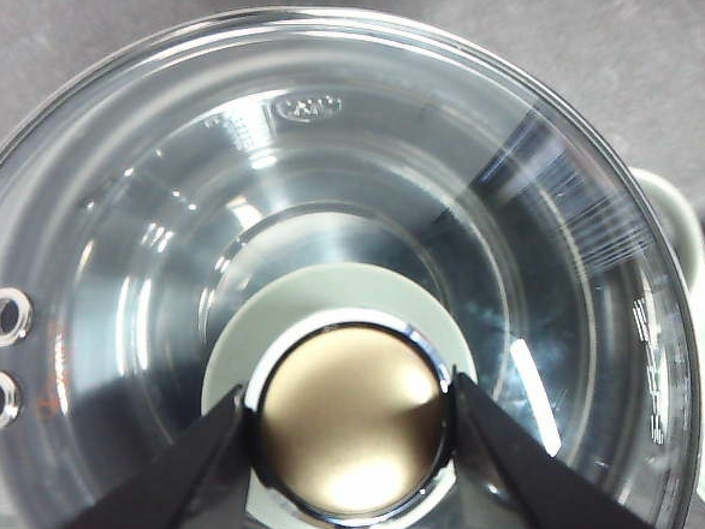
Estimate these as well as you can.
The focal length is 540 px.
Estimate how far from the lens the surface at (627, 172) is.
Somewhere near 0.185 metres.
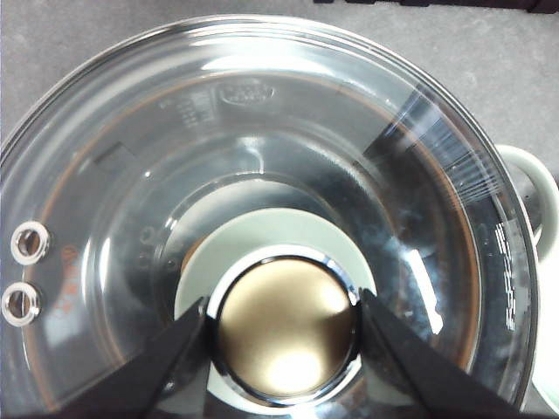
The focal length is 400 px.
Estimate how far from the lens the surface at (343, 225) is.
Somewhere near 0.279 metres.
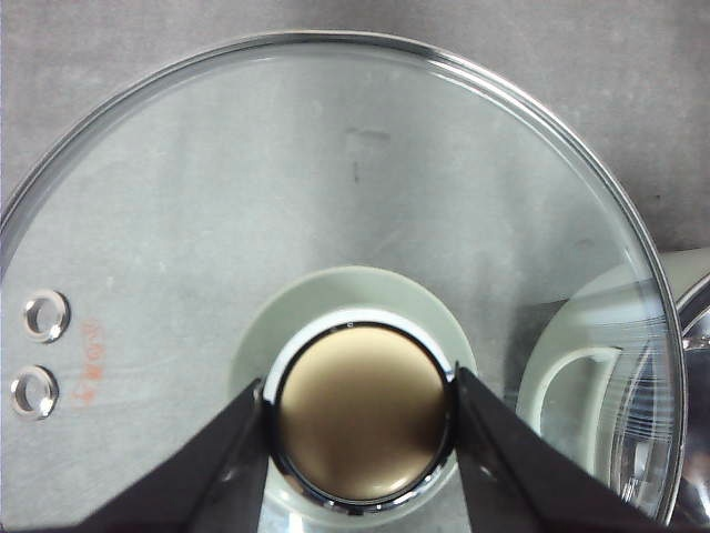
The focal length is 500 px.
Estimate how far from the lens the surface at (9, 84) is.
Somewhere near 0.374 metres.
